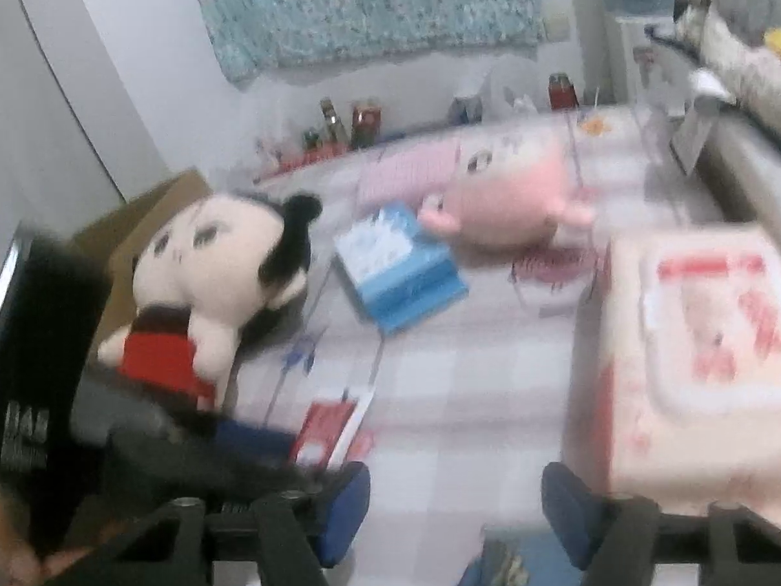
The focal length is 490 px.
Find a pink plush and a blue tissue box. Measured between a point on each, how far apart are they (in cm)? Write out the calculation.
Pink plush: at (510, 190), depth ≈ 31.5 cm
Blue tissue box: at (402, 274), depth ≈ 34.0 cm
Gap across the image ≈ 9.2 cm
Depth gap = 34.0 - 31.5 = 2.5 cm
Straight-line distance = √(gap across the image² + depth gap²) = √(9.2² + 2.5²) = 9.5 cm
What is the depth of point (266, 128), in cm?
155.5
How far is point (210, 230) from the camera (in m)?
0.313
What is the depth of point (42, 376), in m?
0.105
